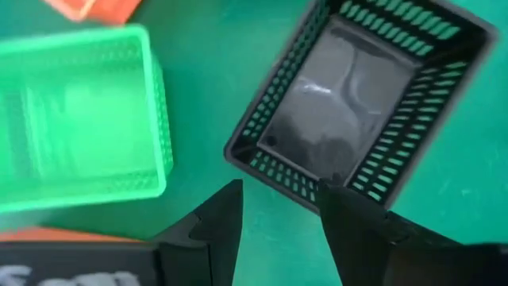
If a spotlight crossed the photo starting at the left edge, would it light the black basket at (434, 40) after or before lighting the centre?
A: after
B: before
Answer:
A
Does the right side of the frame lie nearer to the green basket at (85, 144) than the left side does?
A: no
B: yes
Answer:
A
Suppose the image is mirrored so that its top and bottom trade places. Is the black basket at (434, 40) then on the left or right side?
A: right
B: left
Answer:
A
